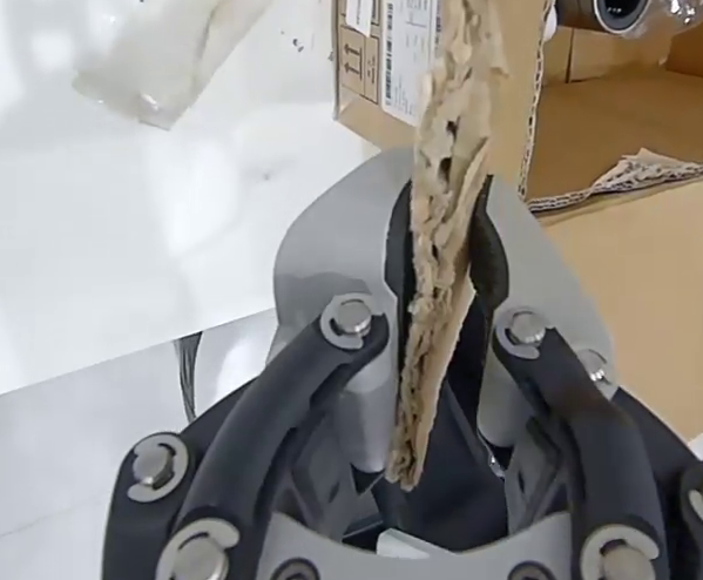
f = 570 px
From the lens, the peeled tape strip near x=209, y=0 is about 26.2 centimeters away.
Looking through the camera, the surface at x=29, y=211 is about 27.7 centimeters away.
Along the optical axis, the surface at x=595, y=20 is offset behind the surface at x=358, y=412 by 18.2 centimeters.
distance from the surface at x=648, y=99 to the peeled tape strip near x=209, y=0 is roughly 26.2 centimeters
